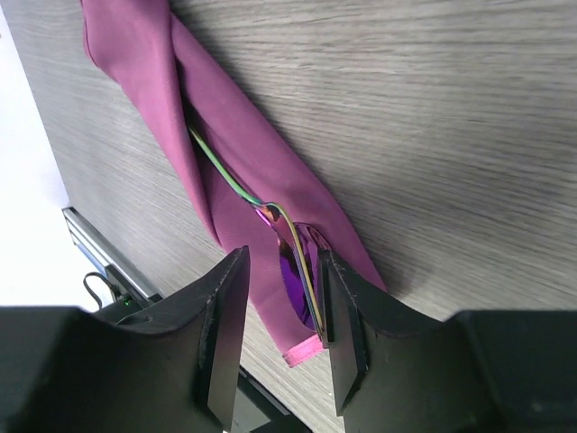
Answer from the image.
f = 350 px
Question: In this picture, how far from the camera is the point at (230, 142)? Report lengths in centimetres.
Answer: Approximately 17.8 centimetres.

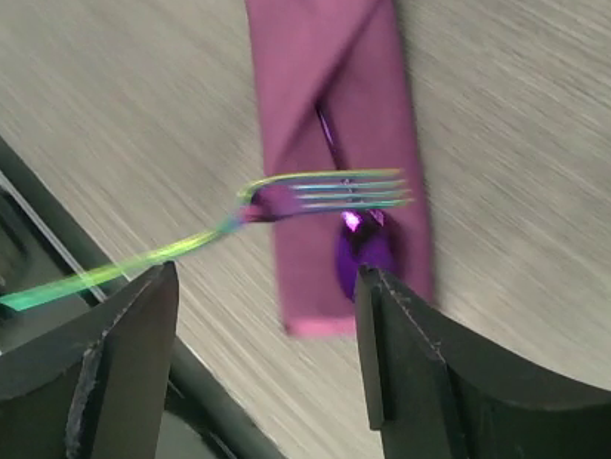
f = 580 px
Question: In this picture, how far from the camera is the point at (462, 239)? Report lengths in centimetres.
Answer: Approximately 29.9 centimetres.

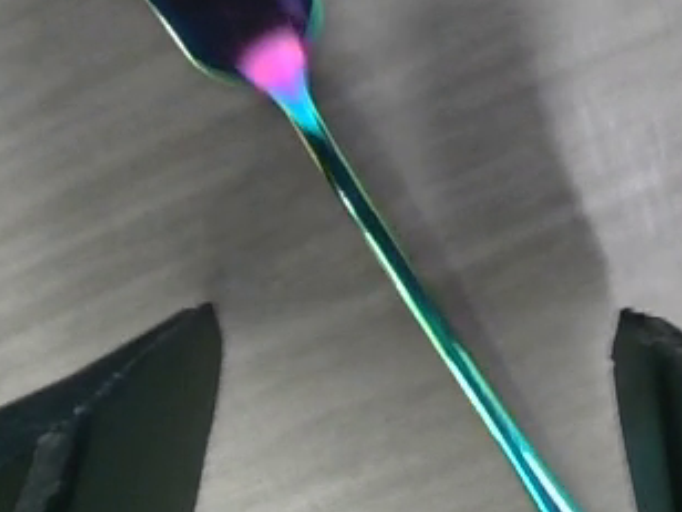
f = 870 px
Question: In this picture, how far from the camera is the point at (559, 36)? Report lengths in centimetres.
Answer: Approximately 14.1 centimetres.

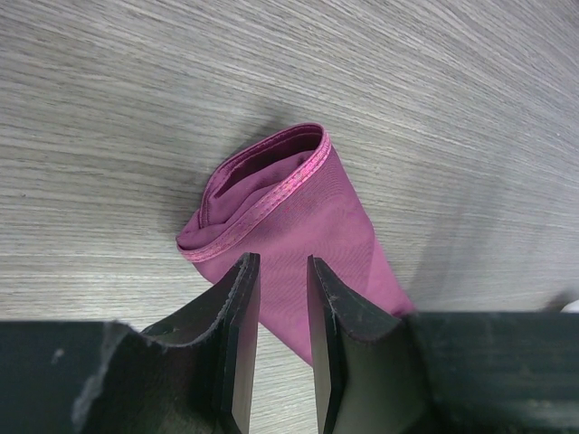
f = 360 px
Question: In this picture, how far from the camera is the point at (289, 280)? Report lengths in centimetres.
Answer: Approximately 19.7 centimetres.

